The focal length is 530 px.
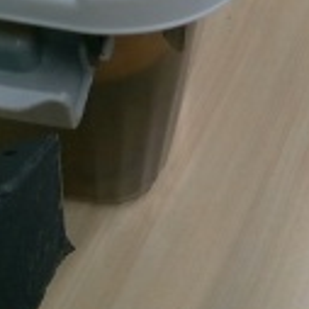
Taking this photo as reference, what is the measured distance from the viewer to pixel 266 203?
246 millimetres

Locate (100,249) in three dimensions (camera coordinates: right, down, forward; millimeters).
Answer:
(-22, 40, 230)

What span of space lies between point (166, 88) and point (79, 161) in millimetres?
53

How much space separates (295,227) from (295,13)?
0.158 meters

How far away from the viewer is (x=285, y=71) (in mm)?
299

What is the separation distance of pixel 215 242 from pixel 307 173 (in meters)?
0.061

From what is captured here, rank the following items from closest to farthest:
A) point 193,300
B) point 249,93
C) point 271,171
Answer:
1. point 193,300
2. point 271,171
3. point 249,93

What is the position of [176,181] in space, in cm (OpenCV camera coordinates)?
(1.1, 1.2, 25.2)

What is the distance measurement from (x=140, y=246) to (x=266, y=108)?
105 mm

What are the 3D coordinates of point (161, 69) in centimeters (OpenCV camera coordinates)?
(0.3, -2.7, 16.8)

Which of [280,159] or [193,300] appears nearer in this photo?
[193,300]

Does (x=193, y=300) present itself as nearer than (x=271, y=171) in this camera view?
Yes

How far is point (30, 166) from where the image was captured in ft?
0.281

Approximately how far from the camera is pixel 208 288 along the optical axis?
0.221 meters

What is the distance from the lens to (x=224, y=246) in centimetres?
23.2

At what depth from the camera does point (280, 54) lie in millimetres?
307

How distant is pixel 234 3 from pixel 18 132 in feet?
0.621

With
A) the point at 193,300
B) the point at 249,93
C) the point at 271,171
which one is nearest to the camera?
the point at 193,300

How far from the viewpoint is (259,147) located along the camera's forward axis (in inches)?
10.44

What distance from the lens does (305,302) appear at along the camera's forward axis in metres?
0.218

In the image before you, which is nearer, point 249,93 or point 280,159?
point 280,159

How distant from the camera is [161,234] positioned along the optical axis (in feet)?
0.772

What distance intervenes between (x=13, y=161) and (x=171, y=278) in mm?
148
